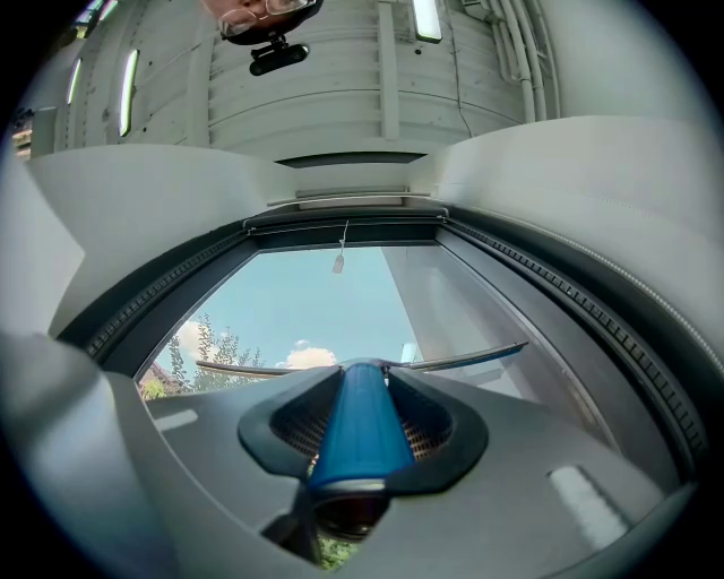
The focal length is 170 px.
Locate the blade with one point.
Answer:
[453,364]

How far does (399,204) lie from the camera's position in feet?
3.892

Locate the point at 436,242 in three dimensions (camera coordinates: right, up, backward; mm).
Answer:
(245, 149, -571)

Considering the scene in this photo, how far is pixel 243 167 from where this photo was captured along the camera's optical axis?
475 mm

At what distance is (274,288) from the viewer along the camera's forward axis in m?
0.391

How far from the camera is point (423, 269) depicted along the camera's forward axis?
1.523 feet

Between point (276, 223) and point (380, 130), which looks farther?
point (380, 130)

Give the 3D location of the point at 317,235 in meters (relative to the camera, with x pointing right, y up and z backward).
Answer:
(-0.159, 0.158, -0.528)

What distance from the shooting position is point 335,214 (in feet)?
1.645

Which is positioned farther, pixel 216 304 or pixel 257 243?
pixel 257 243

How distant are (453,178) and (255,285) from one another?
29.06 inches

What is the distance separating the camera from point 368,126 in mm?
1102

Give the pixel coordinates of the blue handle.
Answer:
(359, 425)

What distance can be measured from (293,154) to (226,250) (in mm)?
1080

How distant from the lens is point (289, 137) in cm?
109.5

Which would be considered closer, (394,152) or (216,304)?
(216,304)

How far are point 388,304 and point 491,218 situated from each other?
1.090ft

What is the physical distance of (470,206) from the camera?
45.7 centimetres

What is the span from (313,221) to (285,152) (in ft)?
3.357
